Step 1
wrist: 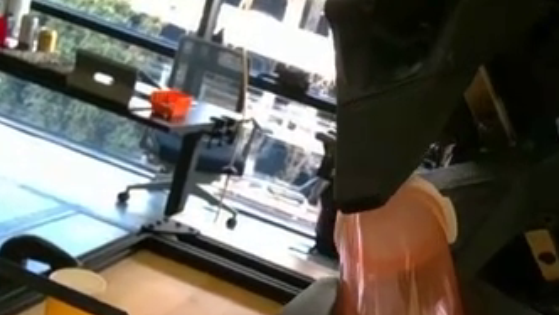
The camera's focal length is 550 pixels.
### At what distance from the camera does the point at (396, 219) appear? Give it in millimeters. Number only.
116

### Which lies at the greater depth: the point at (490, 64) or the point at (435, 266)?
point at (490, 64)

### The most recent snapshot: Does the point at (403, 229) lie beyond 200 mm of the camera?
Nope.

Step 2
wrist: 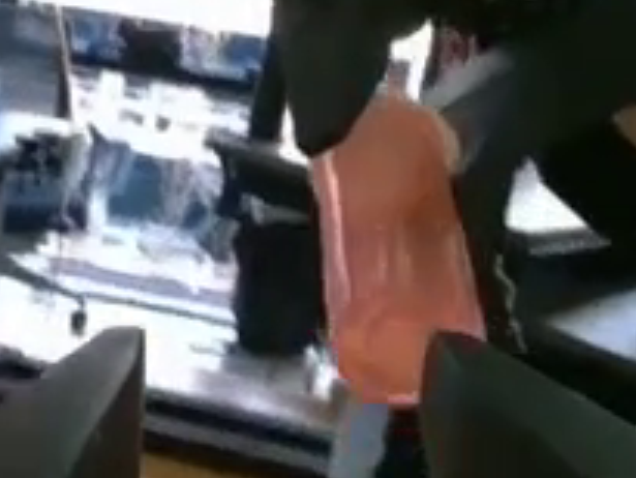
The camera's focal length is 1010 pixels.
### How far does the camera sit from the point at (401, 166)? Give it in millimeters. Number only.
199

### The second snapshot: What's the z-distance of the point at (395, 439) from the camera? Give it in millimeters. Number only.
714

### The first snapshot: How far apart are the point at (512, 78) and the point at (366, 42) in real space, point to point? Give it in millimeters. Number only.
58

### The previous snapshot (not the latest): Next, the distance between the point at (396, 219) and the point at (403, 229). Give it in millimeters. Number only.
4

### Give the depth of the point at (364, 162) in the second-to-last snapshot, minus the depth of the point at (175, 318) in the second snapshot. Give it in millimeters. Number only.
-3227

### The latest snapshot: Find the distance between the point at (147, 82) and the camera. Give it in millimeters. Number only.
3274

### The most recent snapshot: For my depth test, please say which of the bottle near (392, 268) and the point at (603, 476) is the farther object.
bottle near (392, 268)

